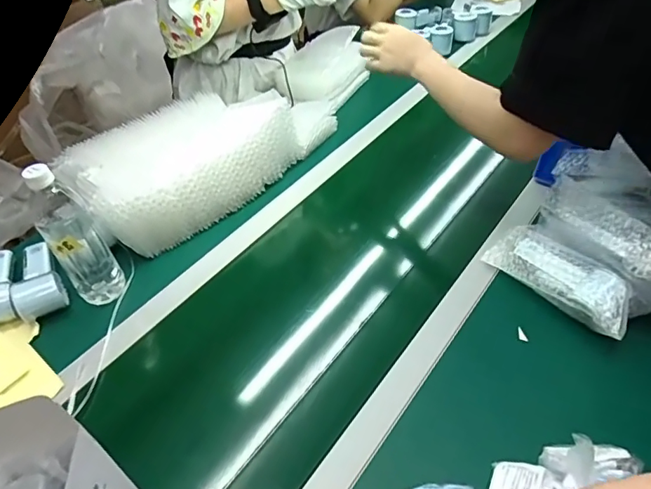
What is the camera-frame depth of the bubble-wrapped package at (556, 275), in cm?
64.7
